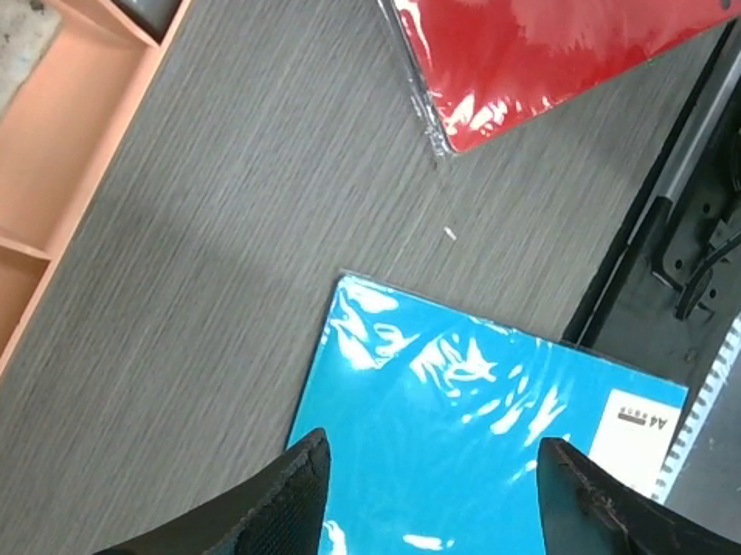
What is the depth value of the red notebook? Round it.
12 inches
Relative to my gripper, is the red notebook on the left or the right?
right
